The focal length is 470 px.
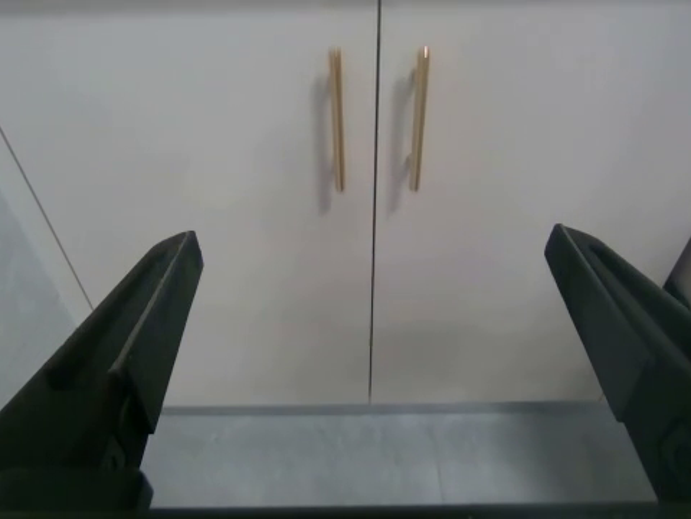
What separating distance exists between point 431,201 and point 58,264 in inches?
19.48

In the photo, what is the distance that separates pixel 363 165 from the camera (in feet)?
1.752

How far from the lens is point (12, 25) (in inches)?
16.98

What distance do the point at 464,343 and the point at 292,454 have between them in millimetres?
404

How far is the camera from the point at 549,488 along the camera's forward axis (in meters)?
0.831

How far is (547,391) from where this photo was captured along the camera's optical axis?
0.817m

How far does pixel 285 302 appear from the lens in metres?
0.671

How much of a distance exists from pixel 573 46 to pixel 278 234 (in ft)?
1.243

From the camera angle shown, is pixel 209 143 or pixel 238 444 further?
pixel 238 444

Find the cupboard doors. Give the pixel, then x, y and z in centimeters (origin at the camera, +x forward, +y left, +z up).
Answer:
(242, 216), at (57.6, 12.6, 5.2)

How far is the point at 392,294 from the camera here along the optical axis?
2.189 feet

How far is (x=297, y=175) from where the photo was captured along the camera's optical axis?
1.771 feet

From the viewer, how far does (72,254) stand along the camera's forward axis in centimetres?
60.6

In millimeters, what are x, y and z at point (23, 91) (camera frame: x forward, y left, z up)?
(471, 328, 171)

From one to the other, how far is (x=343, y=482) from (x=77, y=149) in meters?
0.692

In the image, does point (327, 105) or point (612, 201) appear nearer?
point (327, 105)

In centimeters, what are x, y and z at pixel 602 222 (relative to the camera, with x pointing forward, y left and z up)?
(58.6, -32.3, 4.6)

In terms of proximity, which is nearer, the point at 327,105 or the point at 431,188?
the point at 327,105
